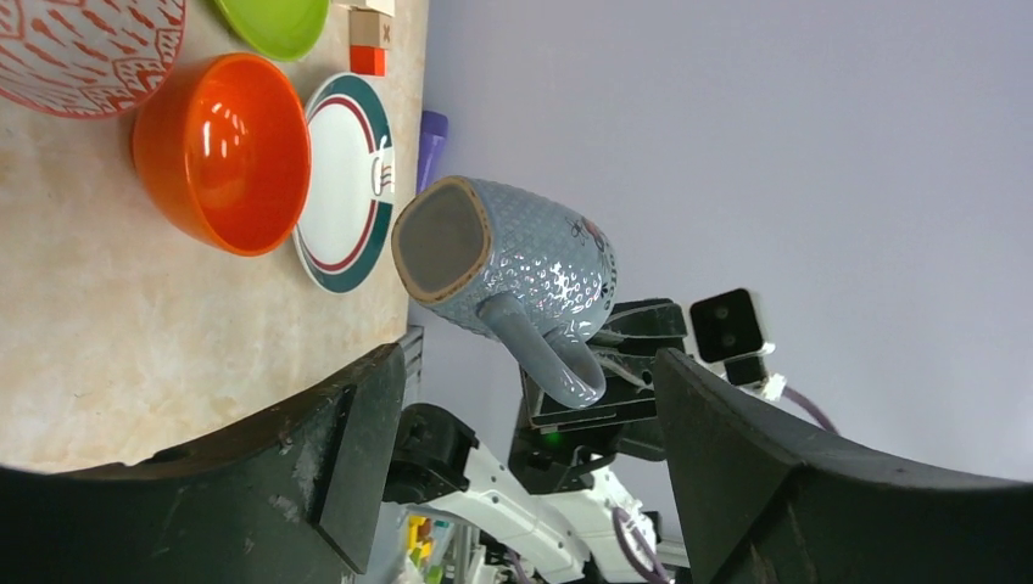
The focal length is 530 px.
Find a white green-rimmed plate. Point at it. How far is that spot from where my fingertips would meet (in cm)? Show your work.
Where the fingertips would meet: pixel (525, 360), depth ≈ 14.9 cm
White green-rimmed plate: pixel (347, 183), depth ≈ 51.4 cm
Forward = object depth - fingertip depth = 51.4 - 14.9 = 36.5 cm
Right of the fingertips ≈ -17.4 cm
Down from the fingertips ≈ -12.6 cm
Straight-line distance = sqrt(forward^2 + right^2 + down^2) = sqrt(36.5^2 + (-17.4)^2 + (-12.6)^2) = 42.4 cm
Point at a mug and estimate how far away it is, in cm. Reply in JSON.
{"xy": [512, 262], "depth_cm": 18.1}
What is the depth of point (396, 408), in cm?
14.0
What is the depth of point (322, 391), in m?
0.11
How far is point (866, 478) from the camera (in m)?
0.06
